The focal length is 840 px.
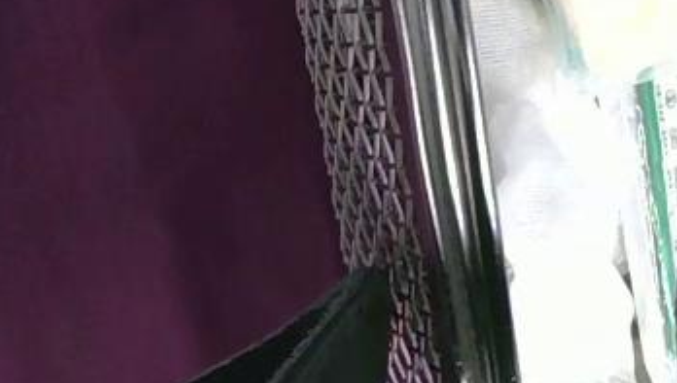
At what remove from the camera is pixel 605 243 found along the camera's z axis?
0.620 ft

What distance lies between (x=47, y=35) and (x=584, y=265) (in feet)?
0.38

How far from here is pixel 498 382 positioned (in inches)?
5.15

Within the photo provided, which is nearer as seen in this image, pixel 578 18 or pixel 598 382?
pixel 578 18

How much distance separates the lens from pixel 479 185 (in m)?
0.12

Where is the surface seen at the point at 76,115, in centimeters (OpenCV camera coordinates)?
(-4.6, -1.4, 17.0)

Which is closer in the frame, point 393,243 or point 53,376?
point 393,243

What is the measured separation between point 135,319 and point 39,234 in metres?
0.02

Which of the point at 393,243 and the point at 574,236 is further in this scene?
the point at 574,236

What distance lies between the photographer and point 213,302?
0.609 feet

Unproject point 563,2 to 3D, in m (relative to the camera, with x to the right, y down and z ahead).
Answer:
(0.045, -0.038, 0.165)

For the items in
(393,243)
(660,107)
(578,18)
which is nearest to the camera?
(393,243)

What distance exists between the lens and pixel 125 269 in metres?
0.18

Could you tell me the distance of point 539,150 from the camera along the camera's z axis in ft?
0.57

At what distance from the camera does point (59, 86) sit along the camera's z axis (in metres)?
0.17

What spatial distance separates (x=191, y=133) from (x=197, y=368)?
49 millimetres

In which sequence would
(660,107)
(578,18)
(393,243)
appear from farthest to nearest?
(660,107) > (578,18) > (393,243)

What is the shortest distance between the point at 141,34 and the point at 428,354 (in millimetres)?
83

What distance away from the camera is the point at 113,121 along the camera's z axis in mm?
172

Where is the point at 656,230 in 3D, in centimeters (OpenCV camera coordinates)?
(7.9, 1.0, 19.9)

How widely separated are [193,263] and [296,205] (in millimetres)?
24

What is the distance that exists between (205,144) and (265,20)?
0.091 feet

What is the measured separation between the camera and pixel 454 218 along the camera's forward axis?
0.12 m
